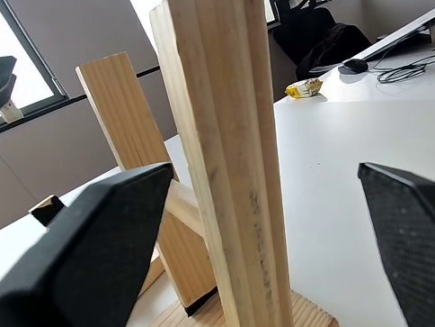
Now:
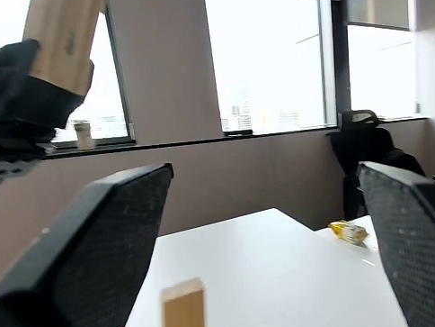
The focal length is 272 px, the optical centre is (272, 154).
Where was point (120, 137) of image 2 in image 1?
[48, 98]
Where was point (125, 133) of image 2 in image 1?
[50, 92]
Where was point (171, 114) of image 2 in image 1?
[90, 54]
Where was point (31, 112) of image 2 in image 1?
out of view
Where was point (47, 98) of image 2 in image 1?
out of view
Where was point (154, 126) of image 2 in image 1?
hidden
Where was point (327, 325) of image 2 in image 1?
[300, 146]
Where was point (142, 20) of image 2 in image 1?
out of view
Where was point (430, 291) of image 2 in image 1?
on the gripper
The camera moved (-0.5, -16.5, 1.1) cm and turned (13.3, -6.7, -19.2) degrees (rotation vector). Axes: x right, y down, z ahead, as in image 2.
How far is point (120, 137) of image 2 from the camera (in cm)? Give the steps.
Match in image 1: (48, 98)
Lens distortion: small
Without the rotation = (48, 98) rotated by (-13.3, 6.7, 19.2) degrees = (121, 106)
Parallax in y = 106 - 137 = -31 px
Pixels from centre = 106 - 154 = -48 px
Depth = (focal length × move down - pixels from centre × move ahead) / parallax = (272 × (-16.5) - (-48) × 1.1) / (-31) = (-4488 - (-52.8)) / (-31) = -4435.2 / (-31) = 143.1 cm
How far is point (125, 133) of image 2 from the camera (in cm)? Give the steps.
Match in image 1: (50, 92)
Lens distortion: small
Without the rotation = (50, 92) rotated by (-13.3, 6.7, 19.2) degrees = (125, 102)
Parallax in y = 102 - 133 = -31 px
Pixels from centre = 102 - 154 = -52 px
Depth = (focal length × move down - pixels from centre × move ahead) / parallax = (272 × (-16.5) - (-52) × 1.1) / (-31) = (-4488 - (-57.2)) / (-31) = -4430.8 / (-31) = 142.9 cm
